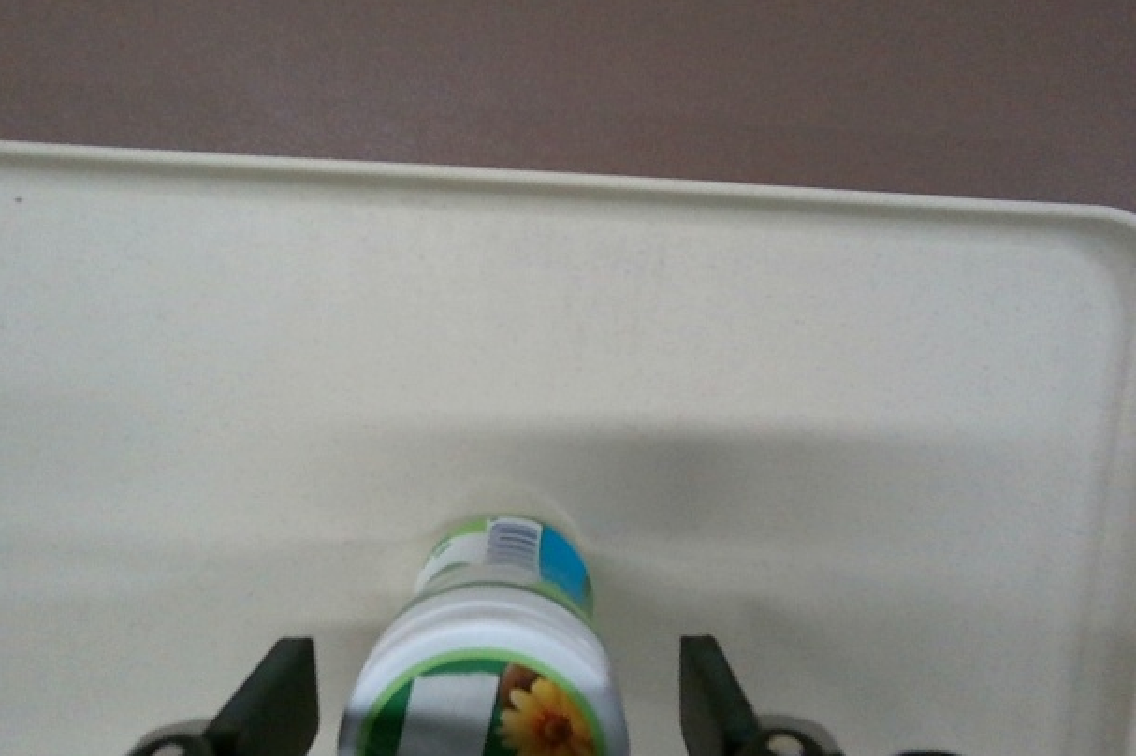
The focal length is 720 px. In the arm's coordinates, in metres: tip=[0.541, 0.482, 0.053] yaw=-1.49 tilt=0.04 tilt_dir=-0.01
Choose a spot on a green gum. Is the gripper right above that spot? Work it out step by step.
Green gum: pixel (485, 751)
Going straight down, the gripper lands at: (500, 650)
Gap right in the picture ≈ -0.002 m
Gap up in the picture ≈ -0.008 m
Picture right, in the arm's axes = (cos(yaw), sin(yaw)) = (cos(-1.49), sin(-1.49)) = (0.081, -0.997)
Picture up, in the arm's axes = (-sin(yaw), cos(yaw)) = (0.997, 0.081)
Move = gap right × picture right + gap up × picture up = -0.002 × (0.081, -0.997) + (-0.008) × (0.997, 0.081) = (-0.008, 0.001) m
Goal = tip + move = (0.541, 0.482) + (-0.008, 0.001) = (0.533, 0.483) m
Length of the move = √((-0.008)² + 0.001²) = 0.008 m
Lined up (within 0.02 m)? 0.008 < 0.02, so yes
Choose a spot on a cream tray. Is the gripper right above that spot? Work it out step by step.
Cream tray: pixel (837, 421)
Going straight down, the gripper lands at: (500, 650)
Gap right in the picture ≈ 0.096 m
Gap up in the picture ≈ 0.040 m
Picture right, in the arm's axes = (cos(yaw), sin(yaw)) = (cos(-1.49), sin(-1.49)) = (0.081, -0.997)
Picture up, in the arm's axes = (-sin(yaw), cos(yaw)) = (0.997, 0.081)
Move = gap right × picture right + gap up × picture up = 0.096 × (0.081, -0.997) + 0.040 × (0.997, 0.081) = (0.048, -0.092) m
Goal = tip + move = (0.541, 0.482) + (0.048, -0.092) = (0.589, 0.390) m
Length of the move = √(0.048² + (-0.092)²) = 0.104 m
Lined up (within 0.02 m)? 0.104 ≥ 0.02, so no
